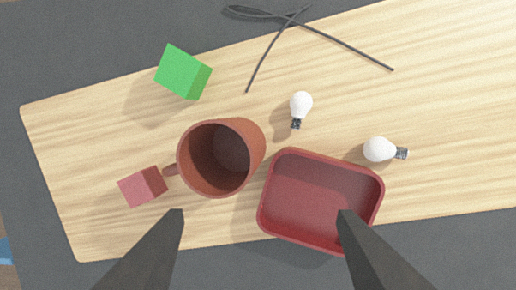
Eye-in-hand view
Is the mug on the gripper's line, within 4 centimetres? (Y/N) N
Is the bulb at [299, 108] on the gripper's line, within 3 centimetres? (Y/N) N
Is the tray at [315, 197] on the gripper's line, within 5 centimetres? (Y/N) N
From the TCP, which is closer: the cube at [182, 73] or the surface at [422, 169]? cube at [182, 73]
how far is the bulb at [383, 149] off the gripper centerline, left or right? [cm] right 13.3
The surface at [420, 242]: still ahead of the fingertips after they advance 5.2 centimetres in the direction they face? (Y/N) Y
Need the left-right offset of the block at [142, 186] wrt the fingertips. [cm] left 13.7
